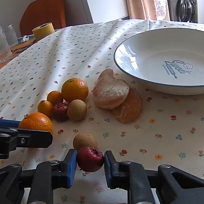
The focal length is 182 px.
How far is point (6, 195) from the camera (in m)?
0.06
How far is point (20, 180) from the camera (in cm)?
8.5
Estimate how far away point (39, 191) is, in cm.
6.6
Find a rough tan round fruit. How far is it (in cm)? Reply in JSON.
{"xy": [84, 141], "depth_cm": 18.3}
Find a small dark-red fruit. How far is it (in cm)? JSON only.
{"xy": [90, 159], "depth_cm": 12.6}
